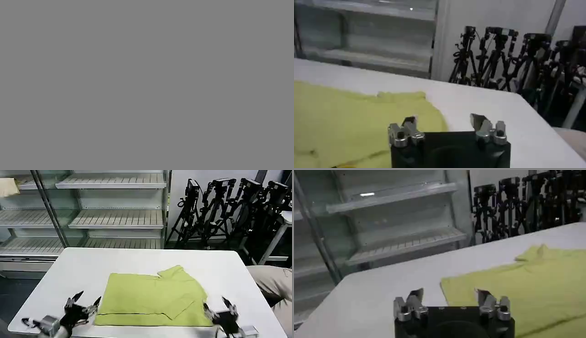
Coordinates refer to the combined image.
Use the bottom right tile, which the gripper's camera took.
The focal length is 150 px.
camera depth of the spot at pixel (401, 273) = 57.8 centimetres
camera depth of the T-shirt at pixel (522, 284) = 39.0 centimetres
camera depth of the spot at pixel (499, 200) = 127.1 centimetres
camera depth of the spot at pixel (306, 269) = 100.3 centimetres
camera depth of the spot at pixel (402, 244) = 120.8 centimetres
